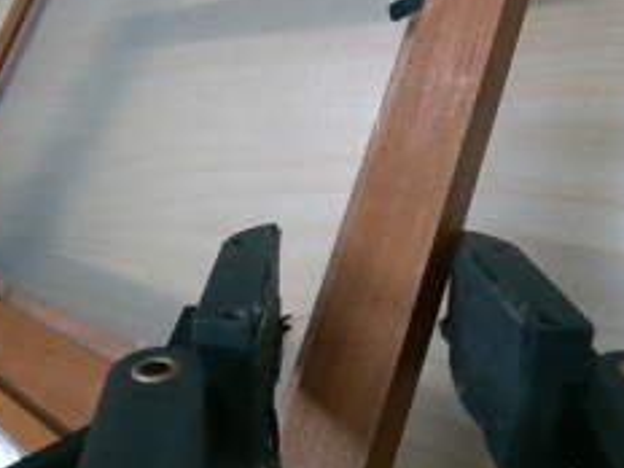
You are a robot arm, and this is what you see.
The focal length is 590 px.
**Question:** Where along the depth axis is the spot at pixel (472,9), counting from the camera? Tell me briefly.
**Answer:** The range from the camera to the spot at pixel (472,9) is 96 millimetres.

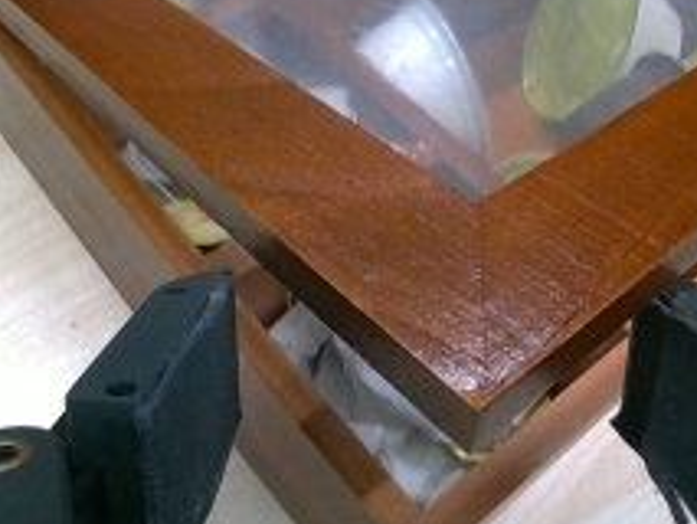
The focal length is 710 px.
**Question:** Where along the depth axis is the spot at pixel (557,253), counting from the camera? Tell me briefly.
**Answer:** The range from the camera to the spot at pixel (557,253) is 82 millimetres.

